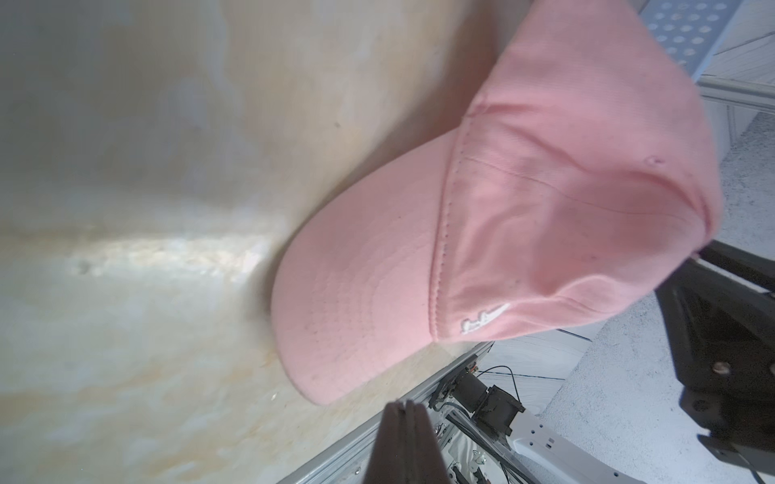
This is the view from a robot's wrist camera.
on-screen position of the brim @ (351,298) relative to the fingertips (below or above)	Above
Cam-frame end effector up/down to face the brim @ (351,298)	Up
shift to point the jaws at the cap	Right 0.057 m / up 0.044 m
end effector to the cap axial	0.052 m
